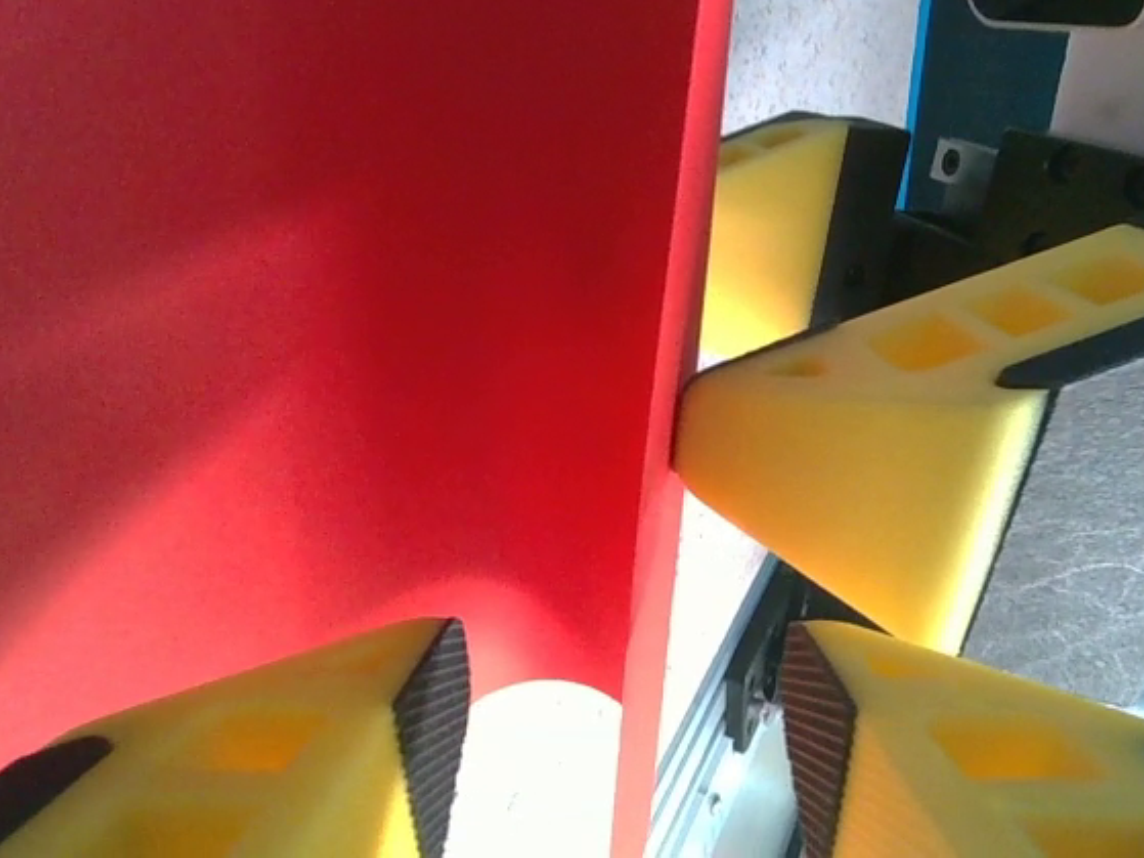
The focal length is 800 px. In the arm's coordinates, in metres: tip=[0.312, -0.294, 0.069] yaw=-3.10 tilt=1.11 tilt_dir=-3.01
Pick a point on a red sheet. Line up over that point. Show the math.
Red sheet: at (201, 412)
Where the gripper would land: (277, 531)
Gap right in the image ≈ -0.008 m
Gap up in the image ≈ 0.024 m
Image right, in the arm's axes = (cos(yaw), sin(yaw)) = (cos(-3.10), sin(-3.10)) = (-0.999, -0.042)
Image up, in the arm's axes = (-sin(yaw), cos(yaw)) = (0.042, -0.999)
Move = gap right × image right + gap up × image up = -0.008 × (-0.999, -0.042) + 0.024 × (0.042, -0.999) = (0.009, -0.024) m
New position = tip + move = (0.312, -0.294) + (0.009, -0.024) = (0.321, -0.318) m
Length of the move = √(0.009² + (-0.024)²) = 0.026 m
Lined up already (within 0.02 m)? 0.026 ≥ 0.02, so no
